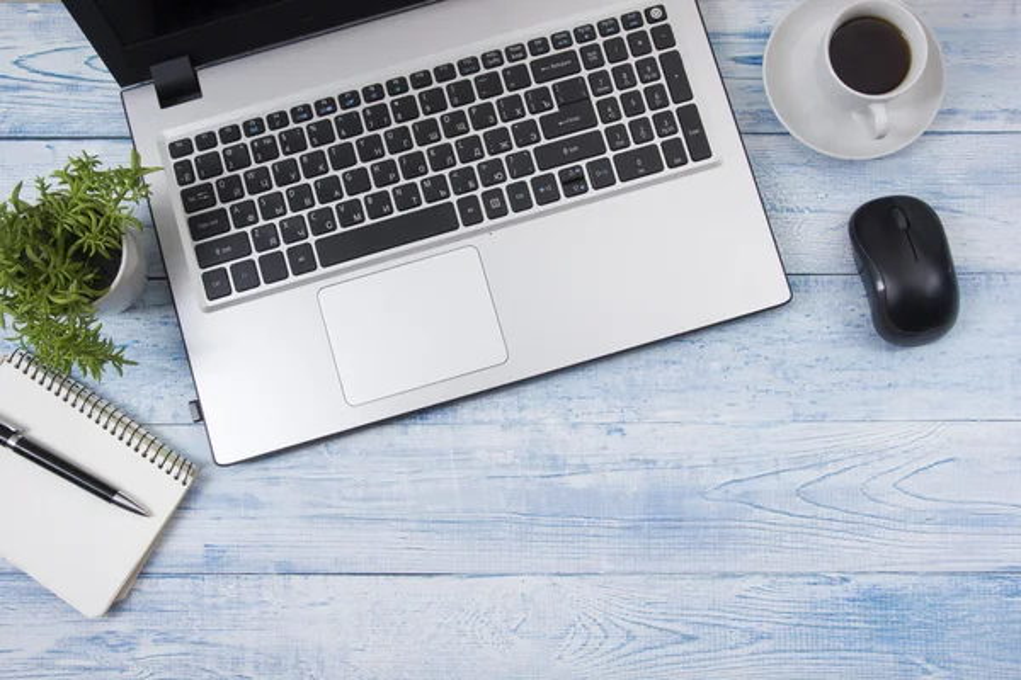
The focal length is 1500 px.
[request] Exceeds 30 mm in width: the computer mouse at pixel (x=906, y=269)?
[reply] Yes
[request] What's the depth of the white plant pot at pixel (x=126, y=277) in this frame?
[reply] Around 929 mm
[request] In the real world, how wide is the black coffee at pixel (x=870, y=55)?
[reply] Around 54 mm
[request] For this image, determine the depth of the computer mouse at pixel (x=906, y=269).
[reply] Around 951 mm
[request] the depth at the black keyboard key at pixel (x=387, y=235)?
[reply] Around 952 mm
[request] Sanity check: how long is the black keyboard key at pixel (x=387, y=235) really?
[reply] Around 91 mm
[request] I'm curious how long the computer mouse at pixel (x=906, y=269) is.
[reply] Around 96 mm
